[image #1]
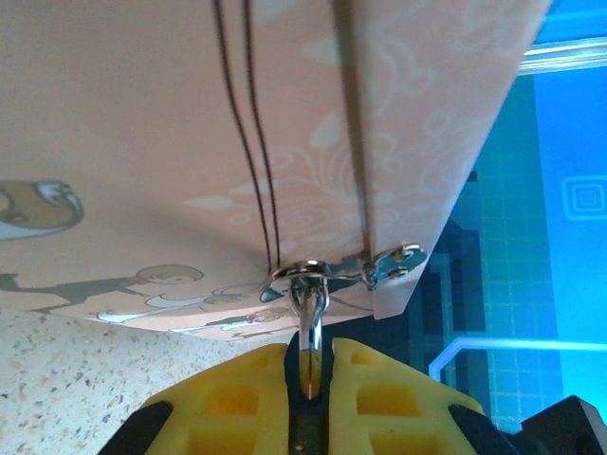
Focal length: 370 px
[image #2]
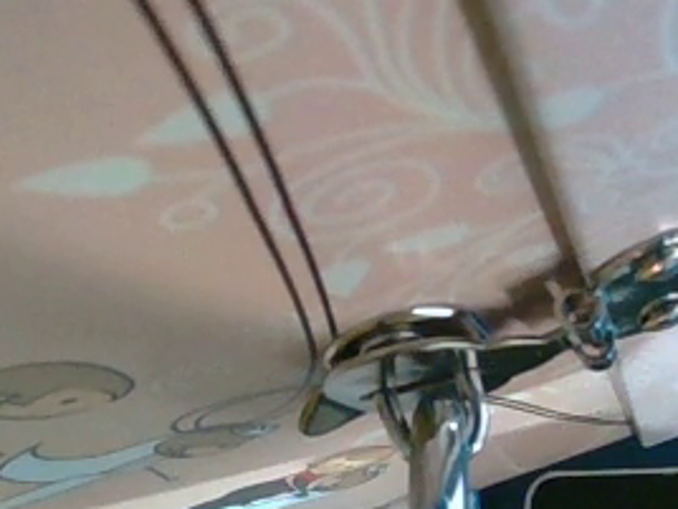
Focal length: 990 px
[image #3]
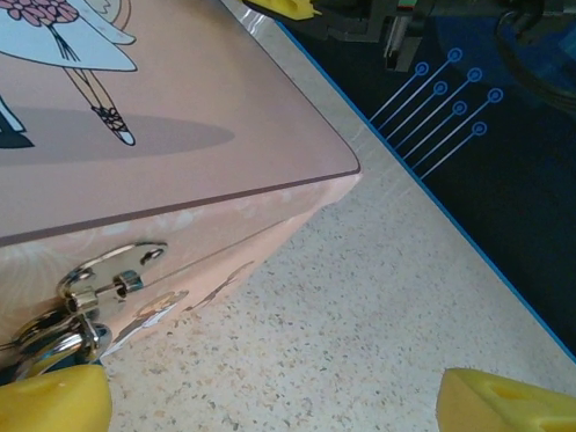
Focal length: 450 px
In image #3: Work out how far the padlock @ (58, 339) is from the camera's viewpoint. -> About 81 millimeters.
